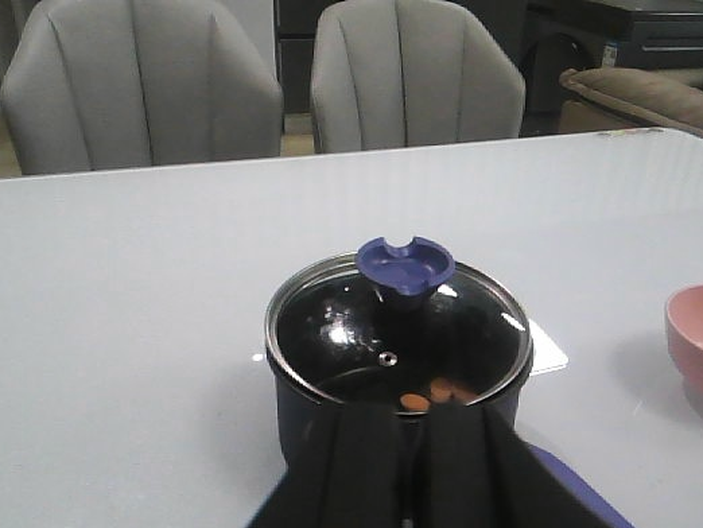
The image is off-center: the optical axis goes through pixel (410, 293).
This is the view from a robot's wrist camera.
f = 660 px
Question: in camera coordinates (x right, y down, z forward), what is the position of the lid? use centimeters.
Answer: (-1.1, 1.2, 40.7)

